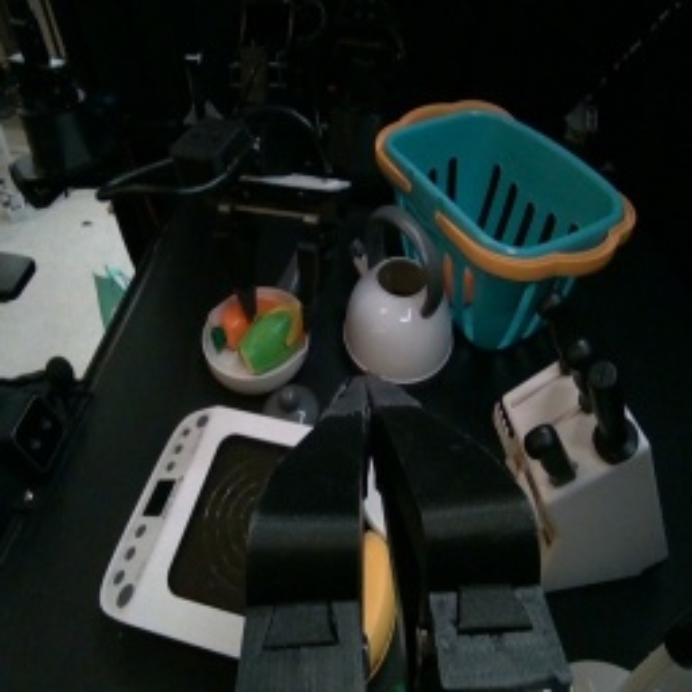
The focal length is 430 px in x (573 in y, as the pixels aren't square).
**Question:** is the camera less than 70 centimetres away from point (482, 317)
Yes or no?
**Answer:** yes

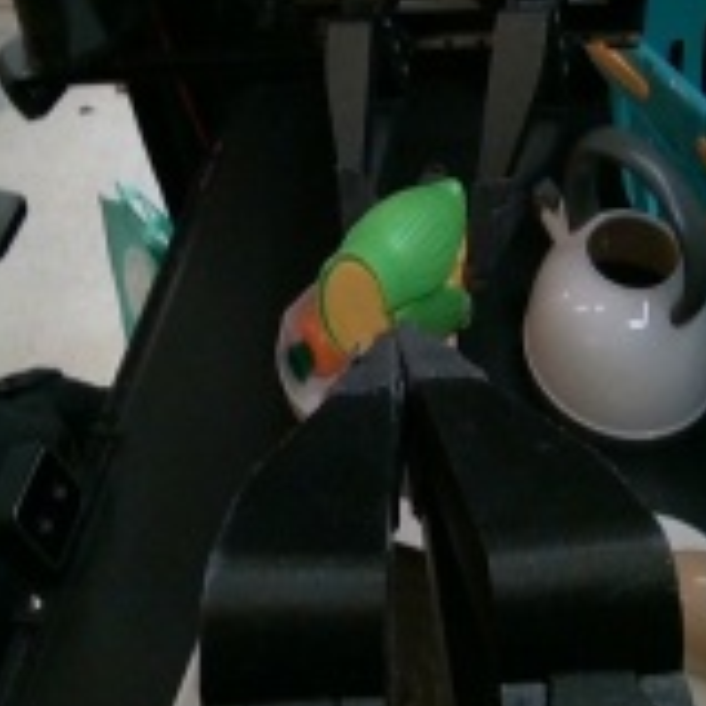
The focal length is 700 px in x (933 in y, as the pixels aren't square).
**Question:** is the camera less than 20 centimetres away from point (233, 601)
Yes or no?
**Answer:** yes

